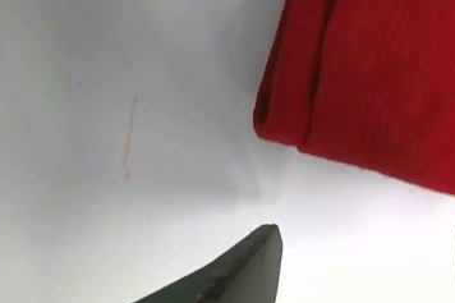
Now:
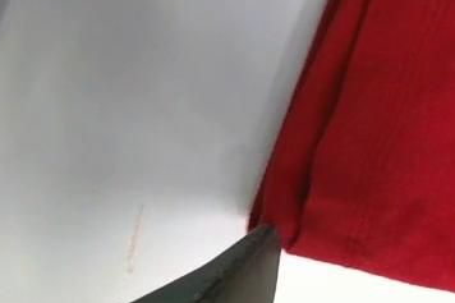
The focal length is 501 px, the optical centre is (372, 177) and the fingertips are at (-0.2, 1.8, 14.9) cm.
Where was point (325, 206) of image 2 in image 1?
[337, 98]
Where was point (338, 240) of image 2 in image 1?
[354, 137]
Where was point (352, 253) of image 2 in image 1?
[369, 151]
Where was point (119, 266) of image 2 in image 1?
[115, 172]
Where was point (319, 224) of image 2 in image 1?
[332, 118]
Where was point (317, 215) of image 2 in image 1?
[330, 108]
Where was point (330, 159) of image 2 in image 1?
[340, 46]
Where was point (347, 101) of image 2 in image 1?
out of view
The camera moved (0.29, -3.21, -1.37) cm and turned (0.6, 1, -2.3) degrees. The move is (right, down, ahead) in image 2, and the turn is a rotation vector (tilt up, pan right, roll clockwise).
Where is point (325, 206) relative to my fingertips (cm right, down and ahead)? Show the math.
In image 1: (337, 98)
Lens distortion: small
Corrected for the turn = (337, 98) rotated by (-0.6, -1, 2.3) degrees = (331, 102)
Disparity in y = 102 - 206 = -104 px
Pixels from centre = 102 - 177 = -75 px
Depth = (focal length · move down - pixels from centre · move ahead) / disparity = (501 · (-3.21) - (-75) · (-1.37)) / (-104) = (-1608.21 - 102.75) / (-104) = -1710.96 / (-104) = 16.5 cm
Right of the camera = (x - centre x) · depth / focal length = (325 - 372) · 16.5 / 501 = -1.5 cm
Down from the camera = (y - centre y) · depth / focal length = (206 - 177) · 16.5 / 501 = 1.0 cm
Offset = (right, down, depth) - fingertips = (-1.5, 1.0, 16.5) - (-0.2, 1.8, 14.9) = (-1.3, -0.8, 1.6) cm
Would closing now pinch that exact spot? no
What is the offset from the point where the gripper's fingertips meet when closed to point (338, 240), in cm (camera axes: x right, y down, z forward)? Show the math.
In image 1: (354, 137)
Lens distortion: small
Corrected for the turn = (354, 137) rotated by (-0.6, -1, 2.3) degrees = (347, 141)
Disparity in y = 141 - 240 = -99 px
Pixels from centre = 141 - 177 = -36 px
Depth = (focal length · move down - pixels from centre · move ahead) / disparity = (501 · (-3.21) - (-36) · (-1.37)) / (-99) = (-1608.21 - 49.32) / (-99) = -1657.53 / (-99) = 16.7 cm
Right of the camera = (x - centre x) · depth / focal length = (338 - 372) · 16.7 / 501 = -1.1 cm
Down from the camera = (y - centre y) · depth / focal length = (240 - 177) · 16.7 / 501 = 2.1 cm
Offset = (right, down, depth) - fingertips = (-1.1, 2.1, 16.7) - (-0.2, 1.8, 14.9) = (-0.9, 0.3, 1.8) cm
Would closing now pinch that exact spot? maybe
